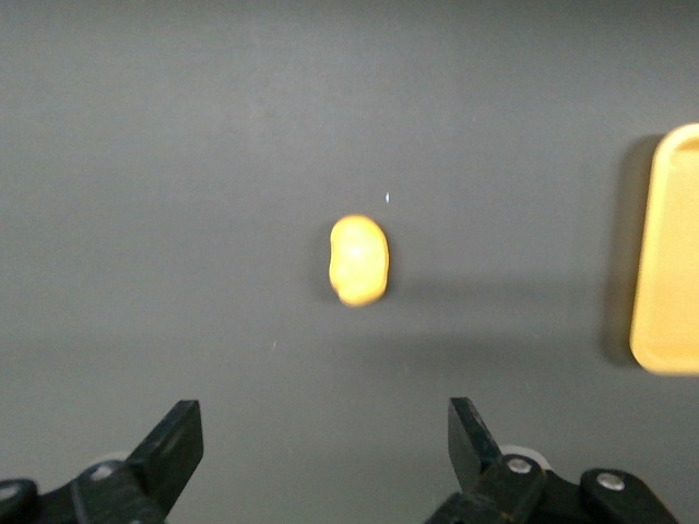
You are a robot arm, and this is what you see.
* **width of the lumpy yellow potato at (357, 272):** 6.1 centimetres.
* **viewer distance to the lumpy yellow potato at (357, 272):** 43.7 centimetres.
